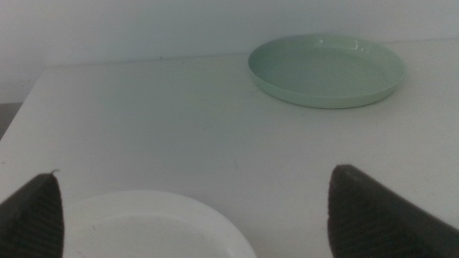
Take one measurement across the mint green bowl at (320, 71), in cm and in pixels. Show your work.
Actual size ≈ 17.9 cm
Edges: (251, 71), (404, 71)
Apparent size = 404 − 251 = 153 px
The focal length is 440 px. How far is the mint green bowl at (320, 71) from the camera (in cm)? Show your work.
Distance = focal length × actual size / apparent size = 440 × 17.9 / 153 = 51.5 cm
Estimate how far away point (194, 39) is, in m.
0.630
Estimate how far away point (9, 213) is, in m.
0.092
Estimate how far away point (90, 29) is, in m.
0.621
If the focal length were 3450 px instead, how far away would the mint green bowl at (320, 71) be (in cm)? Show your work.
Distance = focal length × actual size / apparent size = 3450 × 17.9 / 153 = 403.6 cm
